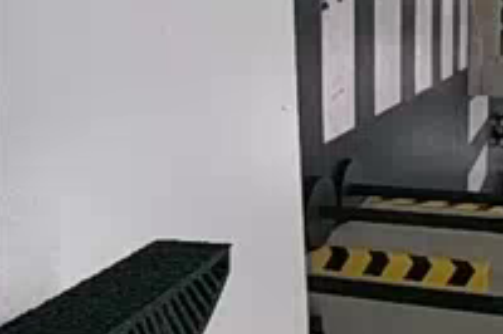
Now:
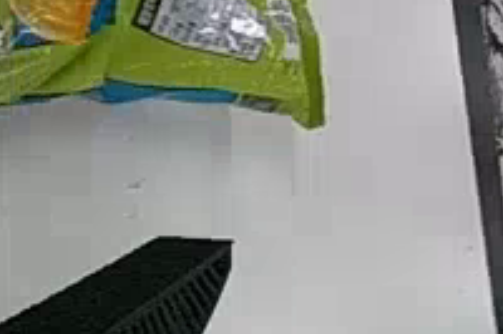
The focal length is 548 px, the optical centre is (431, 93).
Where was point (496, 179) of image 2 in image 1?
[316, 32]
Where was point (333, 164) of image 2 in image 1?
[142, 20]
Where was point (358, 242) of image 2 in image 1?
[167, 100]
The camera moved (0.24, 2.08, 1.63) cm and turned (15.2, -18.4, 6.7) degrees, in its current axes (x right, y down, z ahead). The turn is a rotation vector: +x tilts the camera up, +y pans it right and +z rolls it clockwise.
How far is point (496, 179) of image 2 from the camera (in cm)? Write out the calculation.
Same point in image 1: (316, 32)
Lens distortion: small
Without the rotation = (316, 32) rotated by (-15.2, 18.4, -6.7) degrees = (497, 182)
Parallax in y = 182 − 179 = 3 px, too small to triangulate
Estimated depth ≈ 241.2 cm
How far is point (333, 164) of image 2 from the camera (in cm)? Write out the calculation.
Same point in image 1: (142, 20)
Lens distortion: small
Without the rotation = (142, 20) rotated by (-15.2, 18.4, -6.7) degrees = (342, 188)
Parallax in y = 188 − 164 = 24 px
Pixels from centre = 188 − 93 = 95 px
Depth = (focal length × move down − pixels from centre × move ahead) / parallax = (548 × 2.08 − 95 × 1.63) / 24 = (1139.84 − 154.85) / 24 = 984.99 / 24 = 41.0 cm
